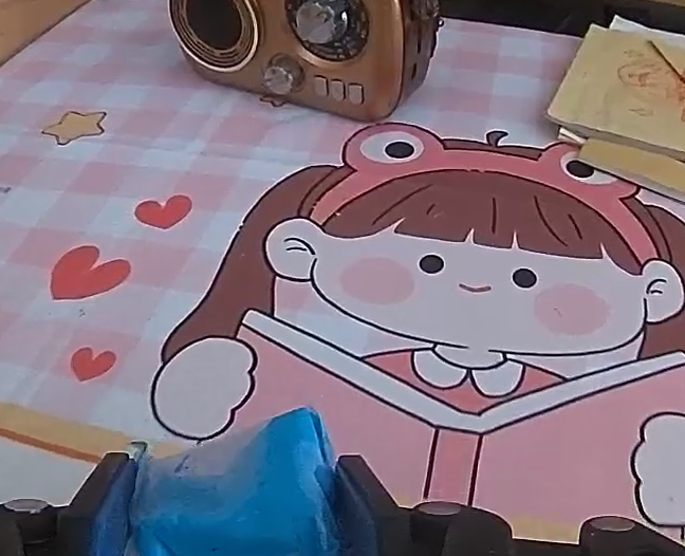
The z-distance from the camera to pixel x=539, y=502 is 8.8in.
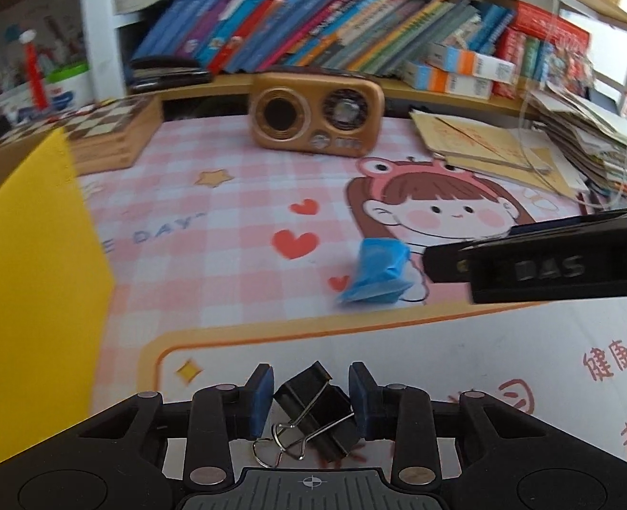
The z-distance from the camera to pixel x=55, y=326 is 5.3in.
